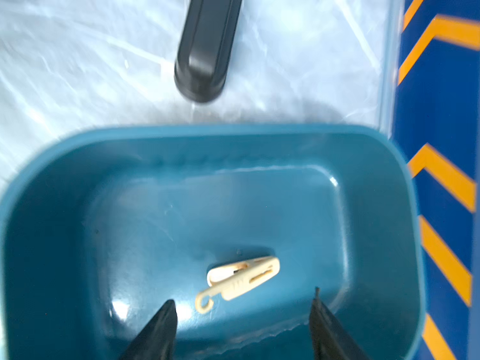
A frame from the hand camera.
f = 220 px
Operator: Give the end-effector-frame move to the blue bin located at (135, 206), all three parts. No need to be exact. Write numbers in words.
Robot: left eight centimetres / up zero centimetres / forward eight centimetres
